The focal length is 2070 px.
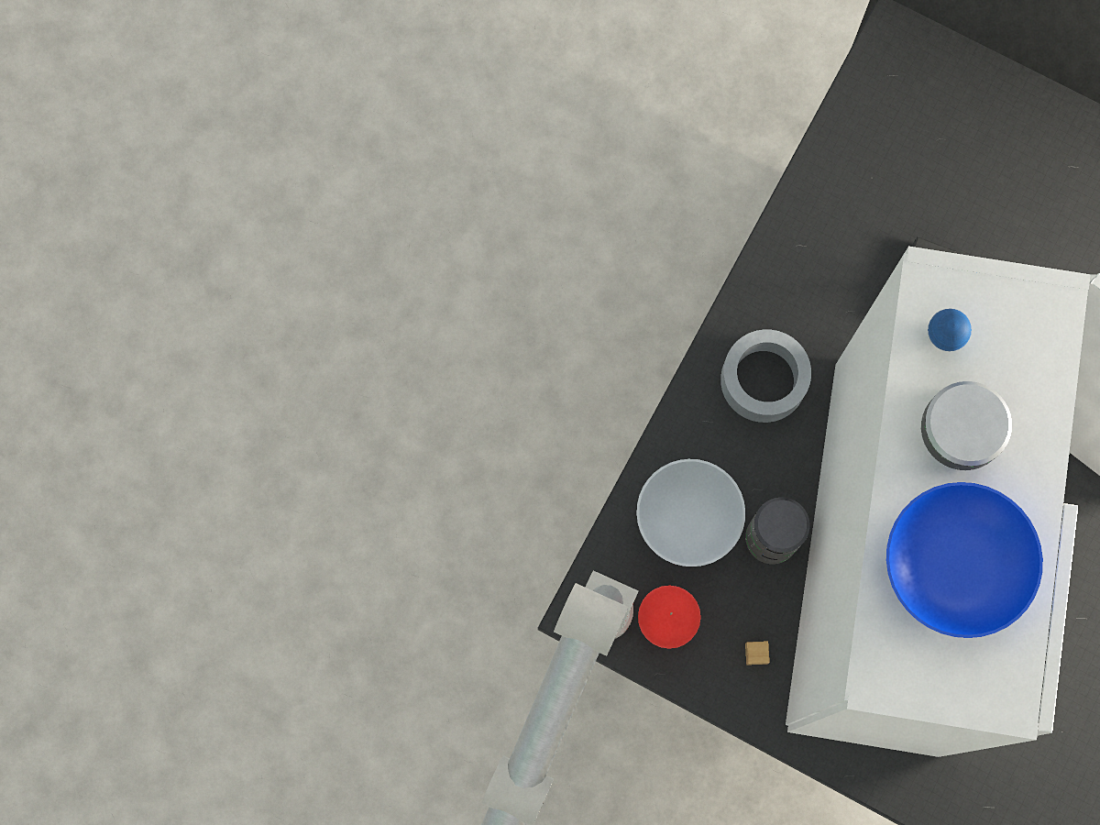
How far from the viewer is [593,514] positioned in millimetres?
3461

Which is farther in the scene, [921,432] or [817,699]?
[817,699]

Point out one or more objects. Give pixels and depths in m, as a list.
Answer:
- bowl (690, 512): 2.573 m

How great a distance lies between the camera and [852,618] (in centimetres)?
205.0

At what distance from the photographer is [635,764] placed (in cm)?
338.1

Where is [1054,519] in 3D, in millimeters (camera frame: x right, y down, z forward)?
(500, 106, 2051)

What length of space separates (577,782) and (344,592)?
49.6 centimetres

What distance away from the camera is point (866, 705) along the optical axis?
201.5 cm

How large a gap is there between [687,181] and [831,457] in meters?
1.188

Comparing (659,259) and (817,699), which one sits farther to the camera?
(659,259)

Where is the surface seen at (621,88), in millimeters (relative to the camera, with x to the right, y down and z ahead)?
(125, -565, 3608)

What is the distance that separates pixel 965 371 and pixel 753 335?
52.2 centimetres

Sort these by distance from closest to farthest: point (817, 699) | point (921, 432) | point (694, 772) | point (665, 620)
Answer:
point (921, 432) < point (817, 699) < point (665, 620) < point (694, 772)

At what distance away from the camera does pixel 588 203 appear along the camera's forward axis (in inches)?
140.43

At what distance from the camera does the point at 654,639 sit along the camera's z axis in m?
2.496

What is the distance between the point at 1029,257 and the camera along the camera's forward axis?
264.1 cm

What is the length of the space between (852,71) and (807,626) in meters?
0.741

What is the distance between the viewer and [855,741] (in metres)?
2.478
